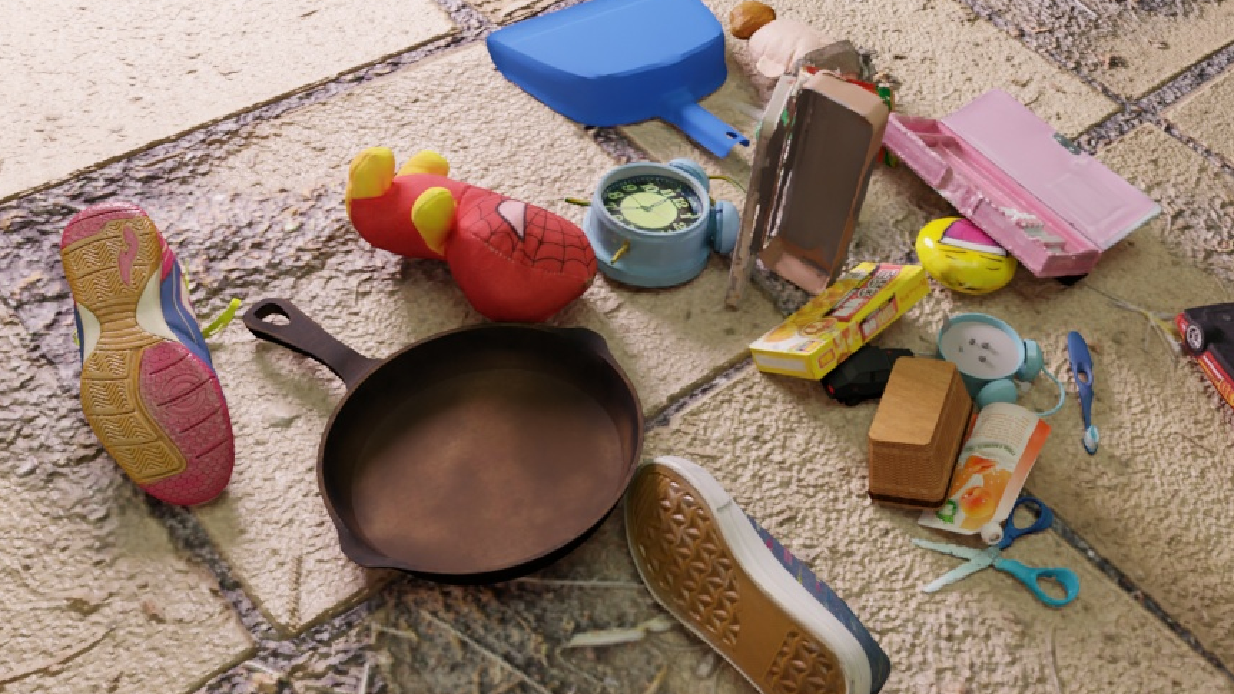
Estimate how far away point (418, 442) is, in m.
0.953
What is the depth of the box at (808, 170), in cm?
109.3
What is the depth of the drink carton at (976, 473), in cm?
102.2
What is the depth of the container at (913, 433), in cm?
102.0
